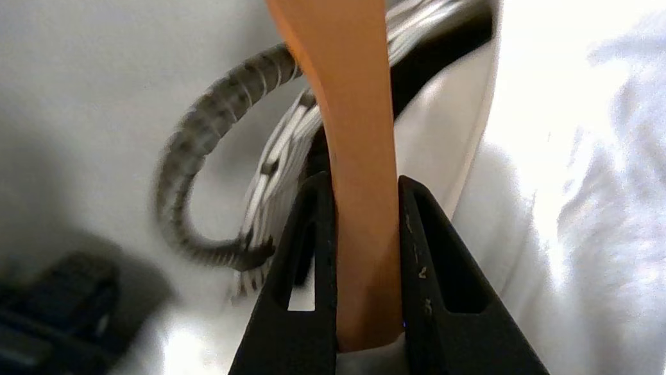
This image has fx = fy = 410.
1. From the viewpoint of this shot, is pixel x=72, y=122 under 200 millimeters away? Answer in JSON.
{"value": false}
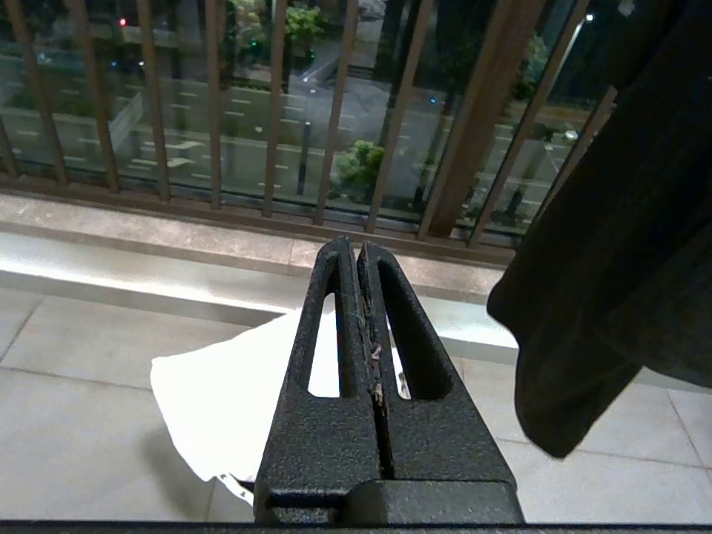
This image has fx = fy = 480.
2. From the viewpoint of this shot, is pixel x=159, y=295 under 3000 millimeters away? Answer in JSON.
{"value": true}
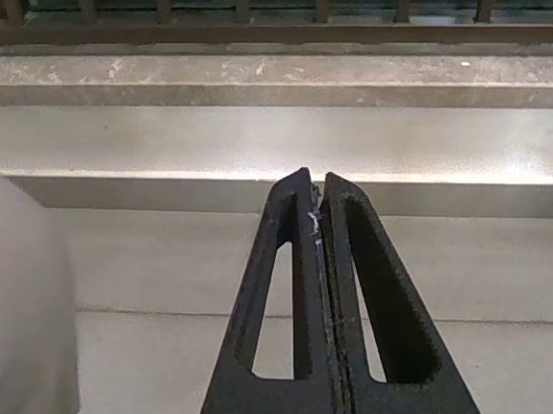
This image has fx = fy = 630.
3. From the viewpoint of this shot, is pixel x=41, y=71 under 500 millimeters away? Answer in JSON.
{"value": false}
